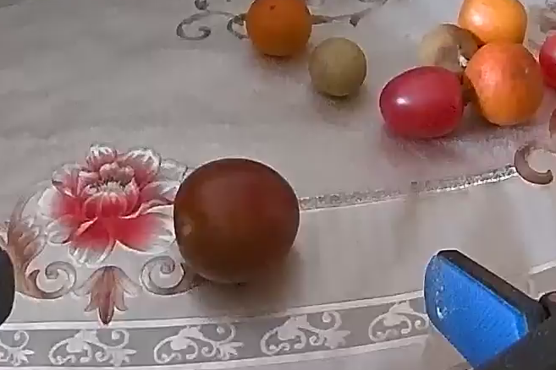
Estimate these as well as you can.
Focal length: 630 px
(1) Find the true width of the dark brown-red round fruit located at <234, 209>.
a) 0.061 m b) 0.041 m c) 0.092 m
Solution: b) 0.041 m
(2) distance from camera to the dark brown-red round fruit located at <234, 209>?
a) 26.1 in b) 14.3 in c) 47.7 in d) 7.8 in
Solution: d) 7.8 in
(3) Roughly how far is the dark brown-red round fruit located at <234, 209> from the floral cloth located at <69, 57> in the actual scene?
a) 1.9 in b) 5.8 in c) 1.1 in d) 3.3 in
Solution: b) 5.8 in
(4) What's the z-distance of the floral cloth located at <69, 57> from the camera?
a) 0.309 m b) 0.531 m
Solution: a) 0.309 m
